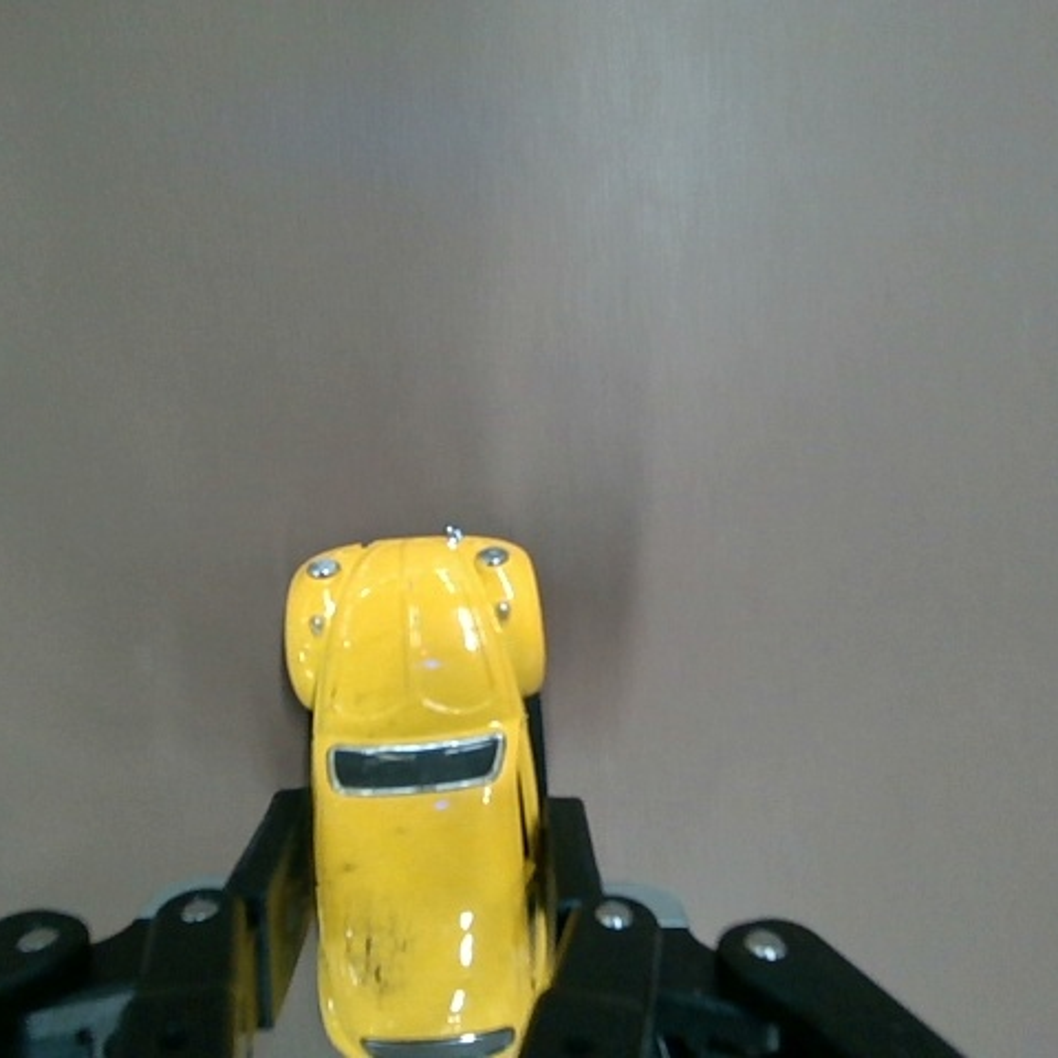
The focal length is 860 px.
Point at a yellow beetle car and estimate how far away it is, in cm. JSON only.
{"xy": [415, 785], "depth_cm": 13.4}
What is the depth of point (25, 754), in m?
0.162
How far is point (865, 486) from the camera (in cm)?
16.8
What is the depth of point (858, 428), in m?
0.168
